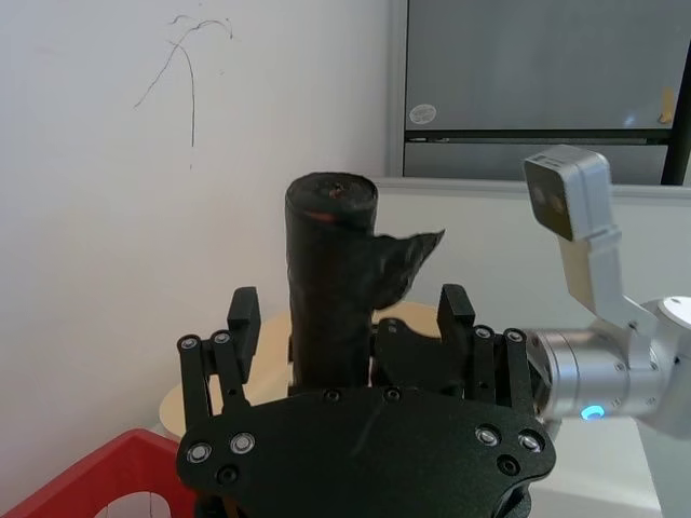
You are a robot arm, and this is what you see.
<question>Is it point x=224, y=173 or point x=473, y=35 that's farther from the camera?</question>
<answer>point x=473, y=35</answer>
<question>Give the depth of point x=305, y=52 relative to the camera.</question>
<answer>0.70 meters</answer>
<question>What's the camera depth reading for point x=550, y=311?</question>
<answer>0.79 meters</answer>
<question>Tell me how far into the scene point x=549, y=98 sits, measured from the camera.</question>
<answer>0.93 meters</answer>
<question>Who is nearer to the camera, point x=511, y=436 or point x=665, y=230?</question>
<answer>point x=511, y=436</answer>
